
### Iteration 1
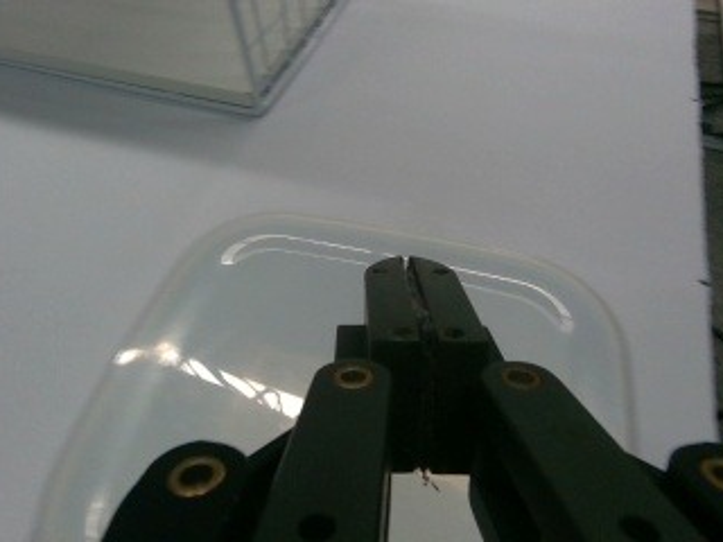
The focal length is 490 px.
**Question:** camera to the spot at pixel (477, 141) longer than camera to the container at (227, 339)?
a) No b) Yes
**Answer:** b

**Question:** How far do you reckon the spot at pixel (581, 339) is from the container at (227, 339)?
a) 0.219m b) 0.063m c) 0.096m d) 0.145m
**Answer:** d

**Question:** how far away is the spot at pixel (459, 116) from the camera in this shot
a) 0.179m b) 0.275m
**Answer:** b


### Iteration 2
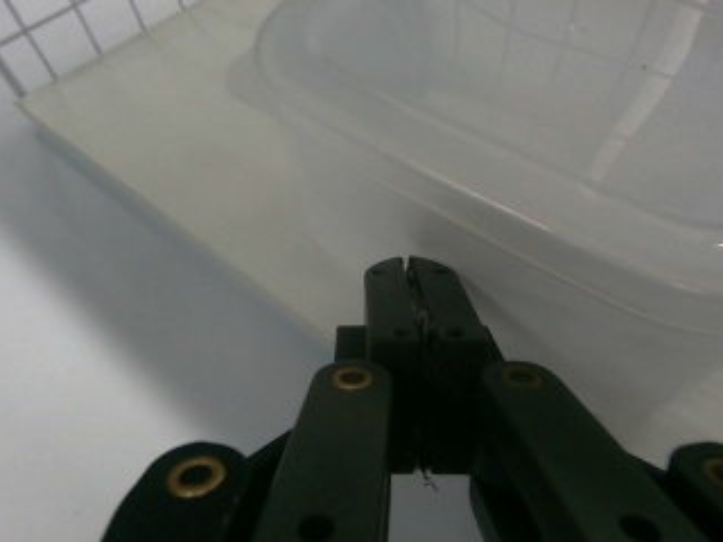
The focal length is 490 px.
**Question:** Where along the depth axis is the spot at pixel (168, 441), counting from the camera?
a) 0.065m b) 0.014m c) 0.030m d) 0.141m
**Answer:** d

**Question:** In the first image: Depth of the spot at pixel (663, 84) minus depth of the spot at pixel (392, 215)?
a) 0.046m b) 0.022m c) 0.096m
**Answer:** a

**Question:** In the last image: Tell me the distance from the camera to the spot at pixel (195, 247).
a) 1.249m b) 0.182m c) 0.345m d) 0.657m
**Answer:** b

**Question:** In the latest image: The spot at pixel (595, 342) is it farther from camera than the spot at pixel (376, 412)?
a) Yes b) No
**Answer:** a

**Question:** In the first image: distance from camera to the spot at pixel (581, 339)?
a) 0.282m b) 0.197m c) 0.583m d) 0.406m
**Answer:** b

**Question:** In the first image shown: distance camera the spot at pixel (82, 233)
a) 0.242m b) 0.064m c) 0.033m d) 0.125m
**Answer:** a

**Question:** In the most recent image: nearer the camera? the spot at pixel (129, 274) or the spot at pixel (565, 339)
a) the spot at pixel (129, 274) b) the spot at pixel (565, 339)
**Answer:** b

